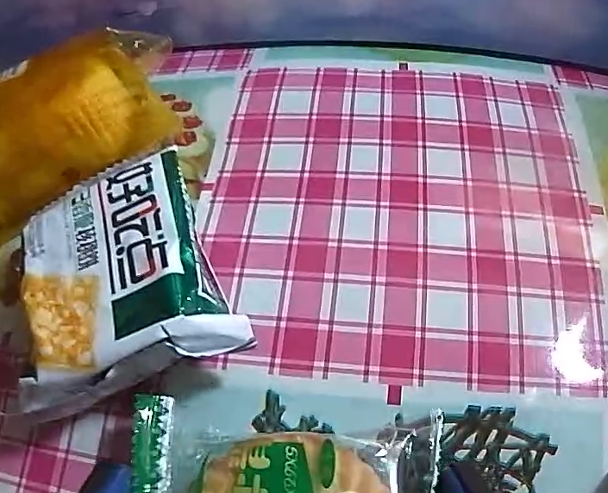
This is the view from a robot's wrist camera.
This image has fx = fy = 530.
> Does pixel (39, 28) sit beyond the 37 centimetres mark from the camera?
No.
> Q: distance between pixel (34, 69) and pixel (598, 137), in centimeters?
19.8 centimetres.
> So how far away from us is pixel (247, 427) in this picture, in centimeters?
13.0 centimetres.
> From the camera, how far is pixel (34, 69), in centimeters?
15.7 centimetres.
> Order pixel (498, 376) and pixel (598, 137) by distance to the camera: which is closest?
Pixel (498, 376).
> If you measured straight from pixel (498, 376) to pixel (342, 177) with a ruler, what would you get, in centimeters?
7.9 centimetres.
